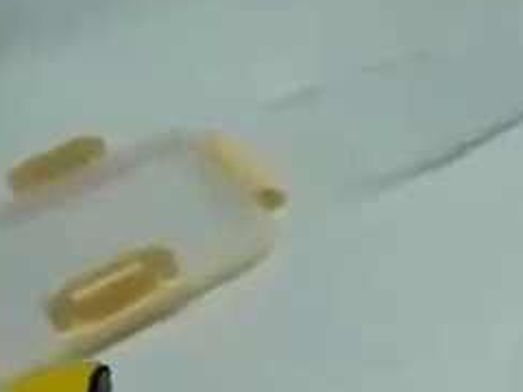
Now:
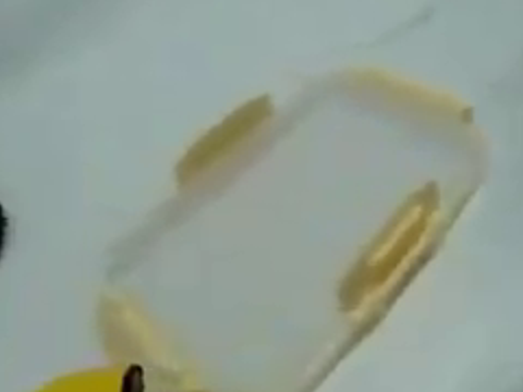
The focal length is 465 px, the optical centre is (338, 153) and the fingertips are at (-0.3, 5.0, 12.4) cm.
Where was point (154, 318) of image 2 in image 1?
out of view
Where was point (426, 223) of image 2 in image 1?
[156, 282]
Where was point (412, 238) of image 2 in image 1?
[135, 291]
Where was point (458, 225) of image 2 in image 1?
[212, 293]
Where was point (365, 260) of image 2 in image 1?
[67, 294]
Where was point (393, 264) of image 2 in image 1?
[110, 308]
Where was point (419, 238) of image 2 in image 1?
[147, 294]
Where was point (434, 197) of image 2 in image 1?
[170, 262]
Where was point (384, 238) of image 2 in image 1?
[89, 282]
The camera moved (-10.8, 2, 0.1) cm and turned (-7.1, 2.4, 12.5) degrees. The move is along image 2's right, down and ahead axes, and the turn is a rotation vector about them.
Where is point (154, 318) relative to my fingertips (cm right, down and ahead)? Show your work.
Match in image 1: out of view, so can't triangulate
Estimated depth ≈ 17.7 cm
Right of the camera ≈ -7.8 cm
Down from the camera ≈ 7.0 cm
From the fingertips = (right, down, depth) - fingertips = (-7.8, 7.0, 17.7) - (-0.3, 5.0, 12.4) = (-7.5, 2.0, 5.3) cm
Between the fingers? no
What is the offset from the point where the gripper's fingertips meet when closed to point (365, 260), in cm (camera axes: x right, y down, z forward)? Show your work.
Match in image 1: (67, 294)
Lens distortion: too large to triangulate
Estimated depth ≈ 15.5 cm
Right of the camera = (x - centre x) · depth / focal length = (365 - 338) · 15.5 / 465 = 0.9 cm
Down from the camera = (y - centre y) · depth / focal length = (260 - 153) · 15.5 / 465 = 3.6 cm
From the fingertips = (right, down, depth) - fingertips = (0.9, 3.6, 15.5) - (-0.3, 5.0, 12.4) = (1.2, -1.4, 3.1) cm
Between the fingers? no
